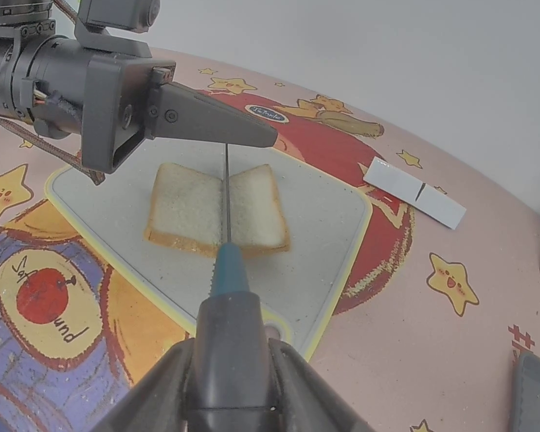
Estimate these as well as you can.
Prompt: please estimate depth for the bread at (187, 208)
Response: Roughly 17.6 cm.

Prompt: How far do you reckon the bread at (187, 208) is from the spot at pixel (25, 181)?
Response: Roughly 17.4 cm.

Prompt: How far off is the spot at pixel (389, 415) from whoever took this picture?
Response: Roughly 12.2 cm.

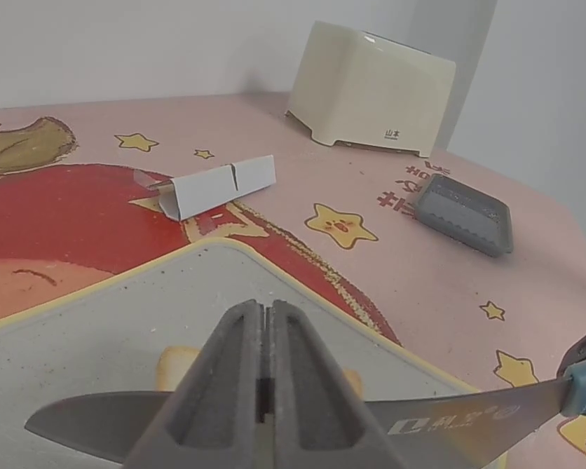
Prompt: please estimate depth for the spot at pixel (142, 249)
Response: Roughly 21.0 cm.

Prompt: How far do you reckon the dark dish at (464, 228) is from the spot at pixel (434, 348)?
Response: Roughly 17.7 cm.

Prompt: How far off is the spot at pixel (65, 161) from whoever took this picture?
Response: Roughly 25.1 cm.

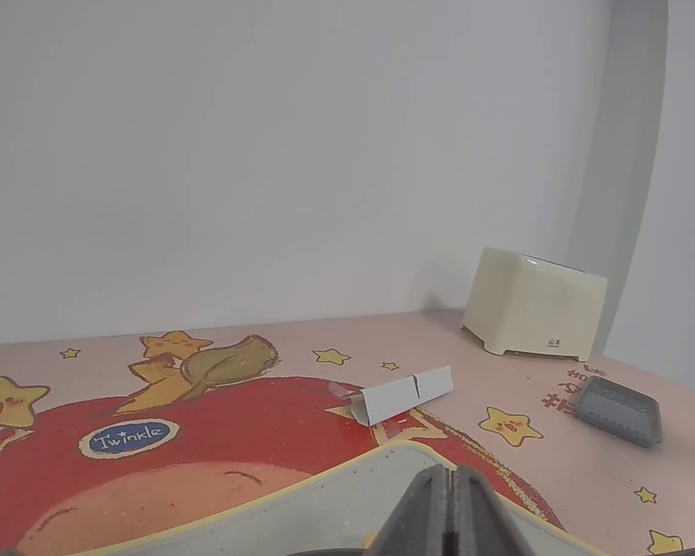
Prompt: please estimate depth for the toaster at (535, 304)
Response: Roughly 42.2 cm.

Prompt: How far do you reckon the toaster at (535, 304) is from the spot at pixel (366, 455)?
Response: Roughly 36.2 cm.

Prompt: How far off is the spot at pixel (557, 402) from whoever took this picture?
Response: Roughly 29.7 cm.

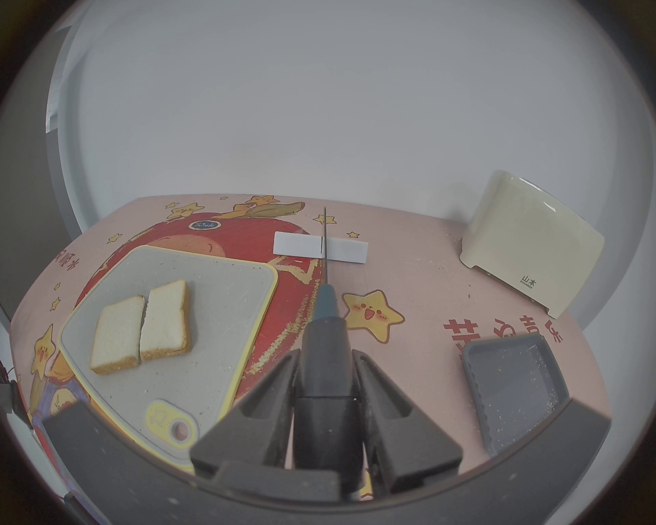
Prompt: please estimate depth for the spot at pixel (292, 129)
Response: Roughly 31.3 cm.

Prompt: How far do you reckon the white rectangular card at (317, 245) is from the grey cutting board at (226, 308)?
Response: Roughly 12.1 cm.

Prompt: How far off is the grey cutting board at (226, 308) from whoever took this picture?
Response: Roughly 14.7 cm.

